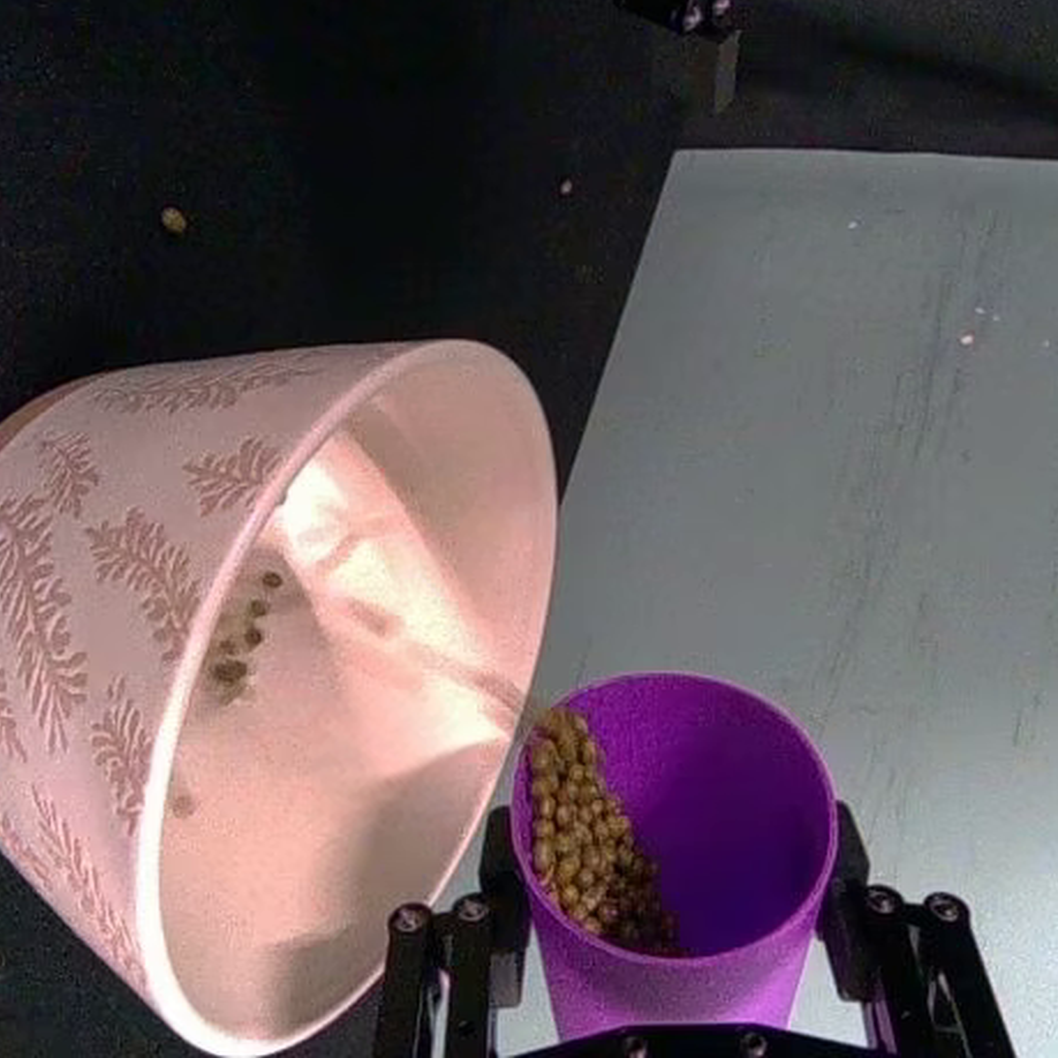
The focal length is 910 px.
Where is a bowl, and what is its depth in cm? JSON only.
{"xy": [61, 568], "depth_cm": 13.3}
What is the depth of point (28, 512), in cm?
14.3
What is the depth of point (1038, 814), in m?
0.634
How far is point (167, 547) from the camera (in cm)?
12.5
